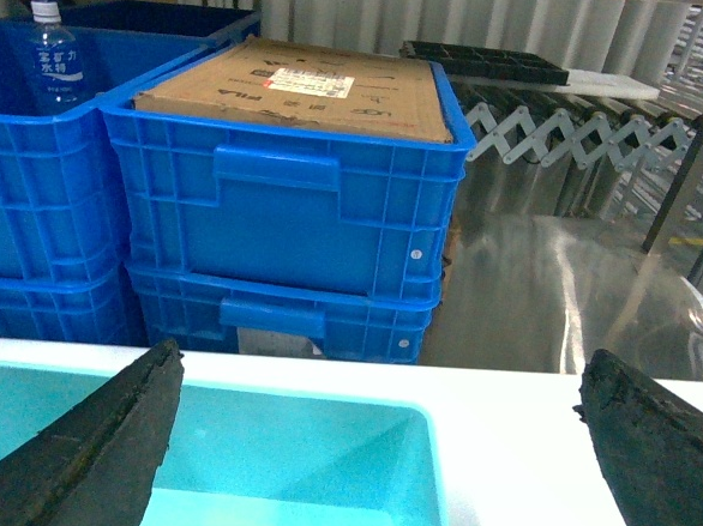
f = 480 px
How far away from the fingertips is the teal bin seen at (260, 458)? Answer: The fingertips are 25 cm from the teal bin seen at (260, 458).
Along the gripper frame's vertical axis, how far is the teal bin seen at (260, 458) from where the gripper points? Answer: The up/down move of the end effector in its own frame that lines it up with the teal bin seen at (260, 458) is 20 cm down.
